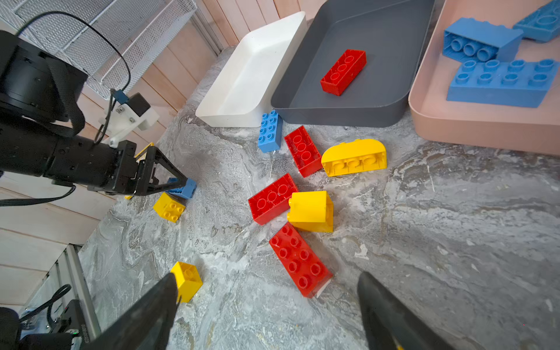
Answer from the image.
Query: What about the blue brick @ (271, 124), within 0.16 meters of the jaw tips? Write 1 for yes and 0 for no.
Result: 0
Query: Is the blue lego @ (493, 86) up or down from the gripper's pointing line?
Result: up
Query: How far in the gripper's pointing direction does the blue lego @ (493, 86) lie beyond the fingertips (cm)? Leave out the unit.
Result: 13.2
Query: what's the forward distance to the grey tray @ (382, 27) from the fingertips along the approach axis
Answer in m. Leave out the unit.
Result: 0.328
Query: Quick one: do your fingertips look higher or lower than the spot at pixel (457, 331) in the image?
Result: higher
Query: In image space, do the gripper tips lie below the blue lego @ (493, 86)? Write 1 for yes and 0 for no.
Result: 1
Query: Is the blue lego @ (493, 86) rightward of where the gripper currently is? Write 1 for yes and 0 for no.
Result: 1
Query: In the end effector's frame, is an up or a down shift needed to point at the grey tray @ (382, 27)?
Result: up
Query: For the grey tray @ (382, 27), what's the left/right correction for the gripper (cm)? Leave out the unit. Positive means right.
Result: 19.9
